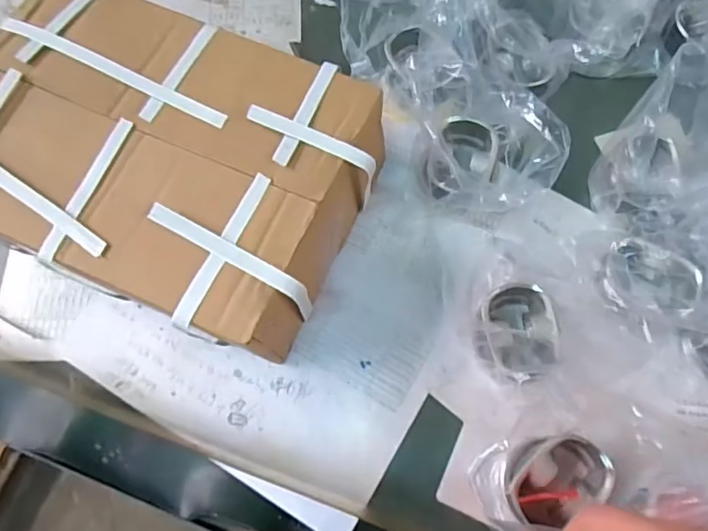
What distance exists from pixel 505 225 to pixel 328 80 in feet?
0.673

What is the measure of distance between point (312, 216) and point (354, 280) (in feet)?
0.378

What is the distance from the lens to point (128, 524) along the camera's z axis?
1.175m

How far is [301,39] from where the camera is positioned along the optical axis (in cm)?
57.6

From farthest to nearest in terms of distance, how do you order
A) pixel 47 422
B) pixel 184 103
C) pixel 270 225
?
pixel 47 422
pixel 184 103
pixel 270 225

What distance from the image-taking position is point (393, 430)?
0.456m

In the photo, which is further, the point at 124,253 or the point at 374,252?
the point at 374,252

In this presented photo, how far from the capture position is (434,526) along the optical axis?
16.96 inches

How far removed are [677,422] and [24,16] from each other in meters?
0.618

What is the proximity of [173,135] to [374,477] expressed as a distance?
308 millimetres

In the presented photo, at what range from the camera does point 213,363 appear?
484mm

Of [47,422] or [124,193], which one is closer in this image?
[124,193]

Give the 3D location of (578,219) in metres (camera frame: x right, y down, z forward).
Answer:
(0.206, -0.043, 0.492)

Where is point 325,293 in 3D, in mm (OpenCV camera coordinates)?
(-24, 24, 491)

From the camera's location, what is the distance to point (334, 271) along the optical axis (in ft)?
1.623

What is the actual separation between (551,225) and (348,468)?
27.4 cm

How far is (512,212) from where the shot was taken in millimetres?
500

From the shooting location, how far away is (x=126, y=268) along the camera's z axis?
39.7cm

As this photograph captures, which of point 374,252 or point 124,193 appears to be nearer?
point 124,193

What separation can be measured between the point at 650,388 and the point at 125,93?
480 millimetres

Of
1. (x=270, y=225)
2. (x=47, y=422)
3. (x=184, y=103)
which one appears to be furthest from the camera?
(x=47, y=422)

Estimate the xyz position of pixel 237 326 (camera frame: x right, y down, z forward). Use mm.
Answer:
(-76, 40, 377)

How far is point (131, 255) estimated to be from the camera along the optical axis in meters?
0.398
